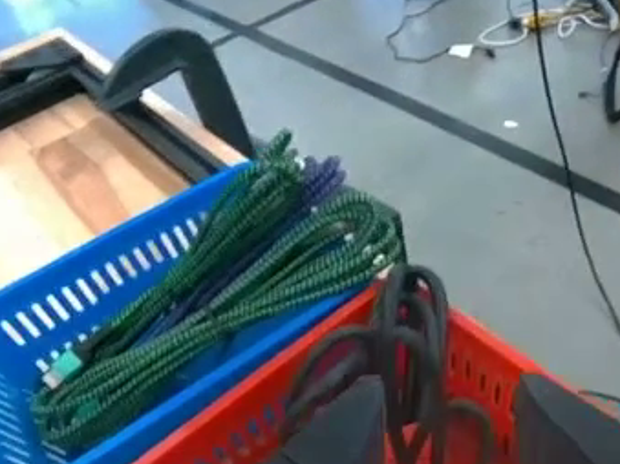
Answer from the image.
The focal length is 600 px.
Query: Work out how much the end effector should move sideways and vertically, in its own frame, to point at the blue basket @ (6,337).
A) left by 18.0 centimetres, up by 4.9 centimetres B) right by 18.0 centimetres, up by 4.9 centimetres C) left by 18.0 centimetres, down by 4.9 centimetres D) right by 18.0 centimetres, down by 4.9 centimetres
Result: C)
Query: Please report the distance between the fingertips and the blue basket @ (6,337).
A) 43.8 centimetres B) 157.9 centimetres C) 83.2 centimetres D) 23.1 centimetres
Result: D)
